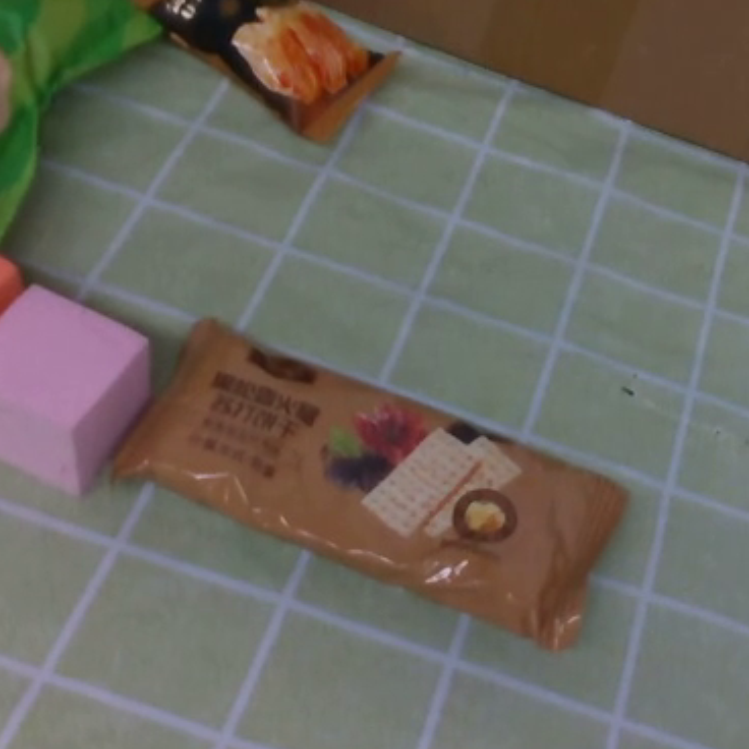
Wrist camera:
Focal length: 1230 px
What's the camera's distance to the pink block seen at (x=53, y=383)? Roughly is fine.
0.32 m

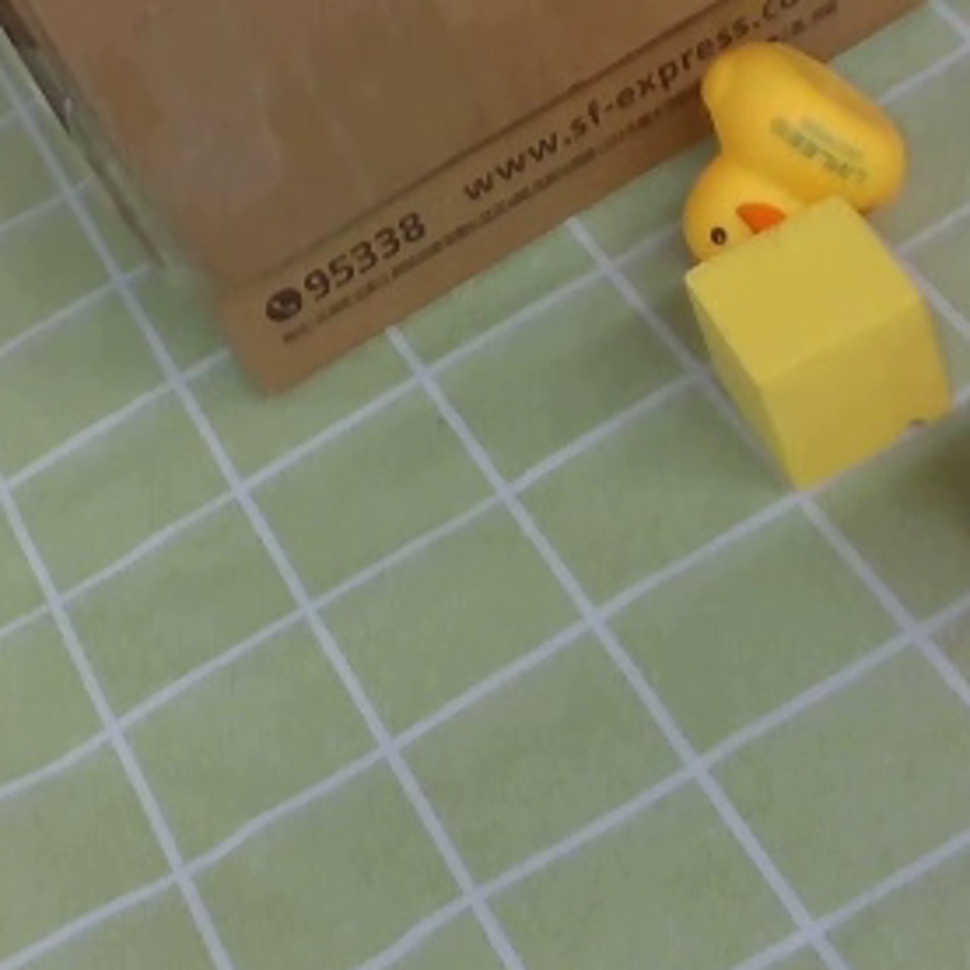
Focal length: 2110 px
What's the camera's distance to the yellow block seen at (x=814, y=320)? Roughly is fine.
0.42 m

